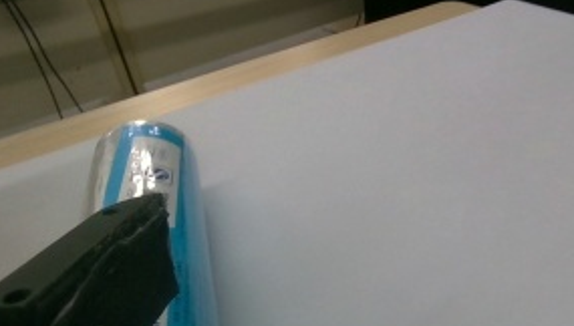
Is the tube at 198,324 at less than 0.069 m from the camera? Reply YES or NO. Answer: NO
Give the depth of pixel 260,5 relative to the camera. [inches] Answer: 62.0 in
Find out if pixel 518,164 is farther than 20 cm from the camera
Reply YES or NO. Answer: YES
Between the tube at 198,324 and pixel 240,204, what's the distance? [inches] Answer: 4.9 in
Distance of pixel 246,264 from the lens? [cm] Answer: 24.3 cm
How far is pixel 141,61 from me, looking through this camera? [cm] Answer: 145.5 cm
